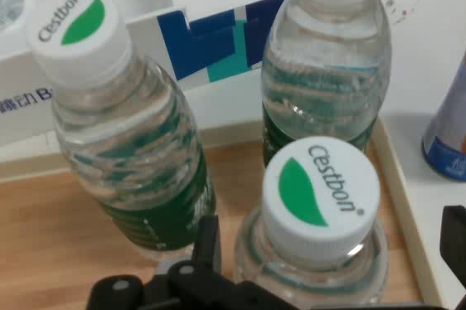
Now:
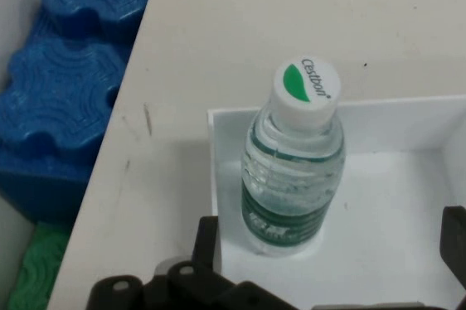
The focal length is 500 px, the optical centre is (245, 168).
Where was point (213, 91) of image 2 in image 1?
out of view
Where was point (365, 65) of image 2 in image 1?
out of view
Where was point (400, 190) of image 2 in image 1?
out of view
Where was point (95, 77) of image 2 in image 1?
out of view
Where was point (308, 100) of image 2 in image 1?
out of view
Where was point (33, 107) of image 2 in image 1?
out of view
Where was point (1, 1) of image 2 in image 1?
out of view
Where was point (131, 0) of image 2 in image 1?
out of view
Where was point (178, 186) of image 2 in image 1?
out of view
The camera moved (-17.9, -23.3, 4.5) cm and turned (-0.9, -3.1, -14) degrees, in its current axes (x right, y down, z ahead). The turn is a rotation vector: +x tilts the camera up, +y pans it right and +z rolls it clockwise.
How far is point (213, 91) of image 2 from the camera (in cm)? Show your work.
In image 1: out of view, so can't triangulate
Depth ≈ 45.1 cm
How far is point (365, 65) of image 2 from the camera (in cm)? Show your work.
In image 1: out of view, so can't triangulate
Depth ≈ 46.8 cm
